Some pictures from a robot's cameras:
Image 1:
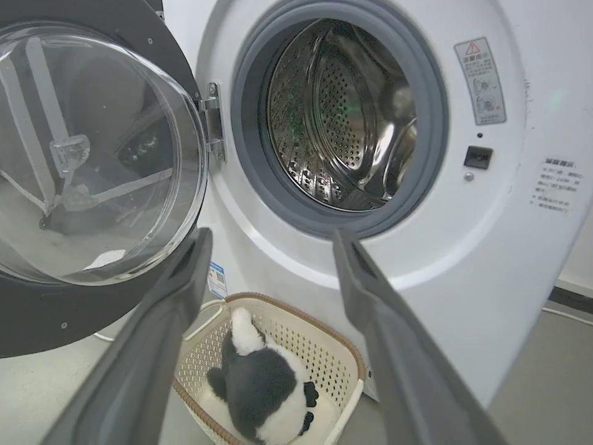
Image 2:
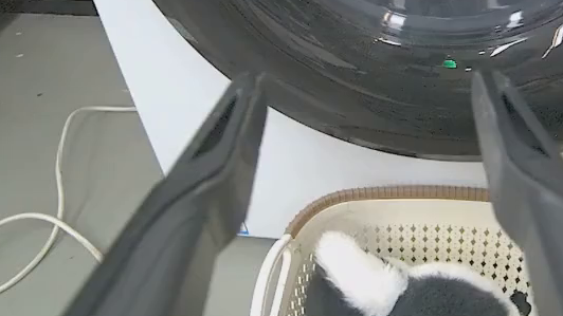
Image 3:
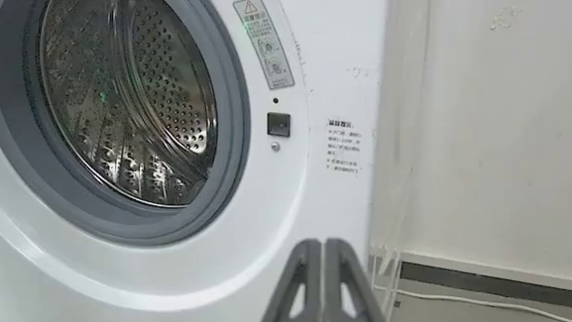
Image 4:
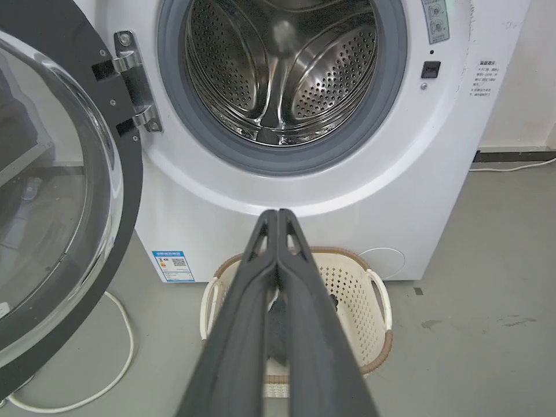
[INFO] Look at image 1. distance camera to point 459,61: 11.9 inches.
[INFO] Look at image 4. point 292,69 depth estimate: 26.2 inches.
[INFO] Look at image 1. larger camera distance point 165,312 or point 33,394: Point 33,394.
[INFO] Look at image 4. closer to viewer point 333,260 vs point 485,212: Point 333,260.
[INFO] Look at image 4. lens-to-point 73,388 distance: 21.1 inches.
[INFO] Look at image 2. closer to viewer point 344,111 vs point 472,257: Point 344,111.
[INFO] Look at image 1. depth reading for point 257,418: 17.9 inches.
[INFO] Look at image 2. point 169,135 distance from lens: 22.4 inches.
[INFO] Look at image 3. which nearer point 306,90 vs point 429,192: Point 306,90.
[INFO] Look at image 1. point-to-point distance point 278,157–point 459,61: 13.4 inches.
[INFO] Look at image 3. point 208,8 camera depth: 18.1 inches.
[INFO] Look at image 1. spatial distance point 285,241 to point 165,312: 18.9 inches.
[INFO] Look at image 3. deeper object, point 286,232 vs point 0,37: Point 0,37.
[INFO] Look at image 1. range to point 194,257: 3.6 inches.
